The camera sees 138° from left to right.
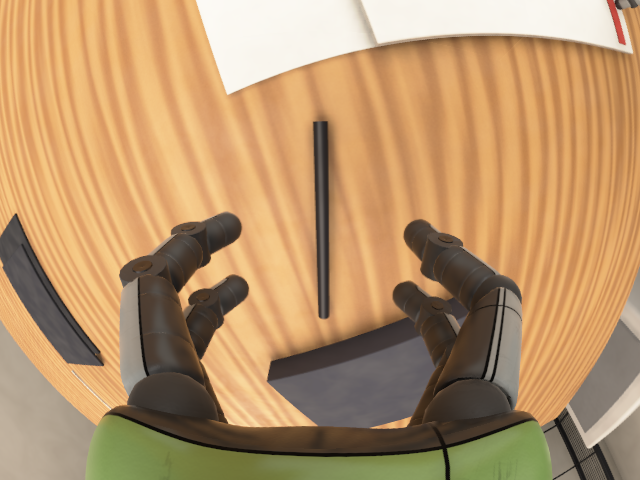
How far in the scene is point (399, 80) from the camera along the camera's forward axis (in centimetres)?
17.9

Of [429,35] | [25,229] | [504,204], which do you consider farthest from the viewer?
[25,229]

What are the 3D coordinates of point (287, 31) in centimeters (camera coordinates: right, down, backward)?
(-2.5, -16.3, -16.2)

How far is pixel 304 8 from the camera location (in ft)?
0.501

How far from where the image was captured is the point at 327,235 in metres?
0.228

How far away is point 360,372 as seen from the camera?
274 millimetres

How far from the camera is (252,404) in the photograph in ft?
1.231

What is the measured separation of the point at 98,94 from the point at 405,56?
0.295 meters

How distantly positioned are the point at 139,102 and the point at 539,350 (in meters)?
0.657

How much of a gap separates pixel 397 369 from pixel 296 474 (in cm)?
29.3

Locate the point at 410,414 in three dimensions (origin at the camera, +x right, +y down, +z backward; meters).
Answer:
(0.137, 0.264, -0.326)

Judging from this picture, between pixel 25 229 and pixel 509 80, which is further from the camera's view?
pixel 25 229

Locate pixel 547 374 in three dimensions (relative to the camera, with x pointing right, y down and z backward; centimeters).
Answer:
(49.0, 29.0, -37.0)

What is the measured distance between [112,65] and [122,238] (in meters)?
0.190

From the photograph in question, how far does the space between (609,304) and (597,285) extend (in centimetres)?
12.5

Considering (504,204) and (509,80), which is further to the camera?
(504,204)

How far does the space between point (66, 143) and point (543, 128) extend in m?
0.520

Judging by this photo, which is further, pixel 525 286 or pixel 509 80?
pixel 525 286

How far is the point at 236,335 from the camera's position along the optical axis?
299mm

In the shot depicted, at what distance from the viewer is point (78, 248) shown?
254mm

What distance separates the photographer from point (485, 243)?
240 millimetres

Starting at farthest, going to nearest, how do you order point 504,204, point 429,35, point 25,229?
point 25,229
point 504,204
point 429,35

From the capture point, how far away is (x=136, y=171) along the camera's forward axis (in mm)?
213
